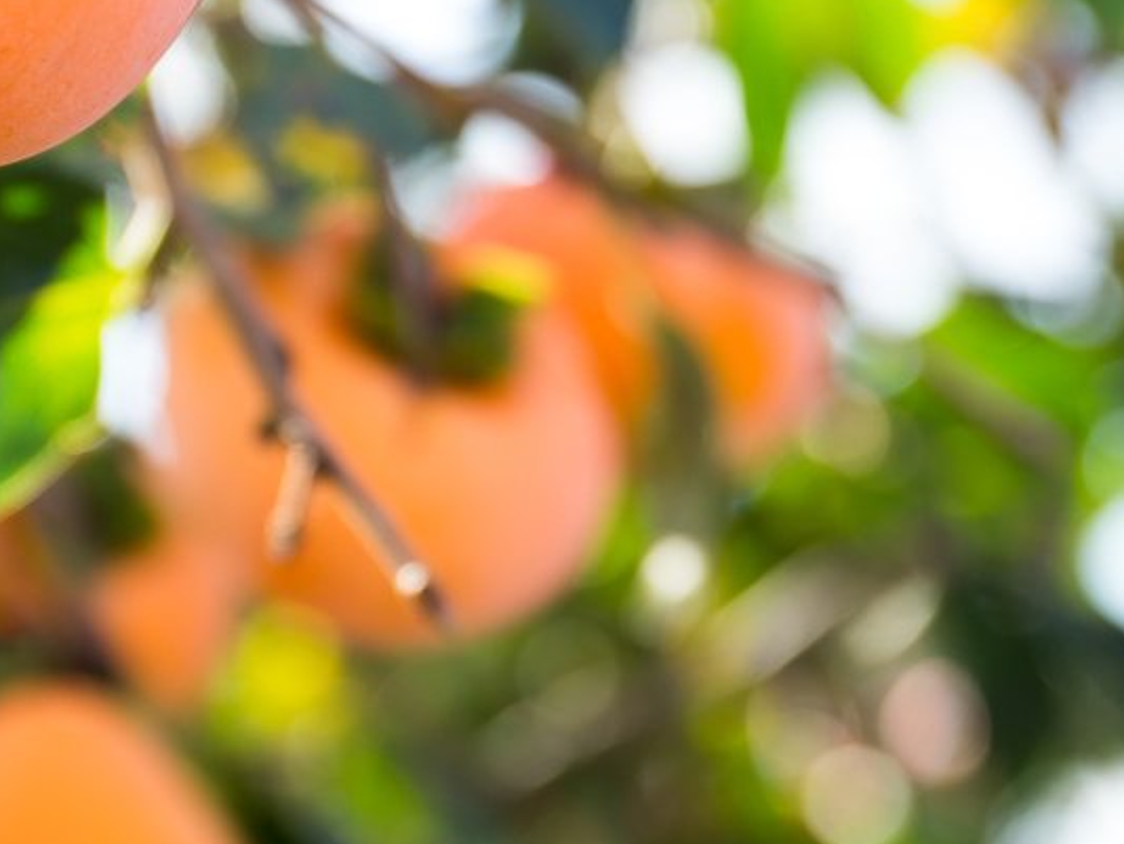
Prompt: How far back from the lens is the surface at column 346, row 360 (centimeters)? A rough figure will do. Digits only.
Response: 72

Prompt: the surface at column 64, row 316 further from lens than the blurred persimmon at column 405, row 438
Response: no

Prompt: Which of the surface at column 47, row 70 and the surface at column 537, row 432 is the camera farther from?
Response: surface at column 537, row 432

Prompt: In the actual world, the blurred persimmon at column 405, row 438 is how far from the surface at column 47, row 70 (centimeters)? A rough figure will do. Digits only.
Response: 26

